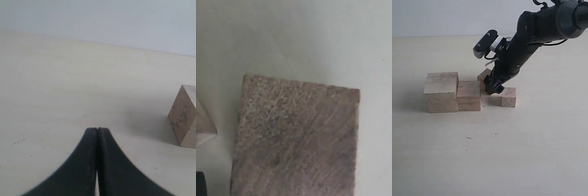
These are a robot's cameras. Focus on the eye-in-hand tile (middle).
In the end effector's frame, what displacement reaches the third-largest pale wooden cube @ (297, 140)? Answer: 0.3 cm left, then 2.3 cm up, then 0.1 cm forward.
